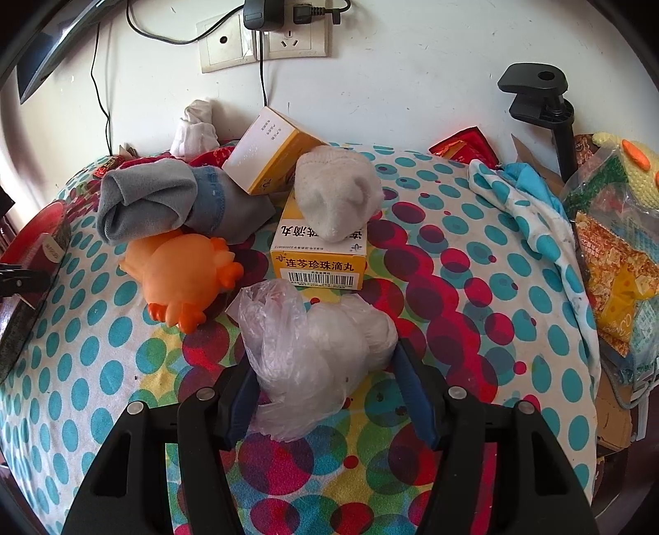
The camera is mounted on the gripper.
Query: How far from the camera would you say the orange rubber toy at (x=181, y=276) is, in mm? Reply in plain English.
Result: Roughly 100 mm from the viewpoint.
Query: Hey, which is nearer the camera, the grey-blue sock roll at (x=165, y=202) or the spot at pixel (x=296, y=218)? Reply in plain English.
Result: That's the grey-blue sock roll at (x=165, y=202).
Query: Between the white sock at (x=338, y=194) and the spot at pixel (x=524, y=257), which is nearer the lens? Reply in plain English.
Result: The white sock at (x=338, y=194) sits closer.
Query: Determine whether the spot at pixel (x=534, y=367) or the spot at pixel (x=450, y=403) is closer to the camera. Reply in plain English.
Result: Going with the spot at pixel (x=450, y=403).
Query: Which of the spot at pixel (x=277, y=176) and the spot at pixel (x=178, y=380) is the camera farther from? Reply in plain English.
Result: Looks like the spot at pixel (x=277, y=176).
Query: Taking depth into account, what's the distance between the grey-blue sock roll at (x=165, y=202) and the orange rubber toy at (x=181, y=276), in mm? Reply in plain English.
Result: About 37 mm apart.
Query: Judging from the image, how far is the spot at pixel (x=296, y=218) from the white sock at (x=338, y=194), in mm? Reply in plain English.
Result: Around 37 mm, point to point.
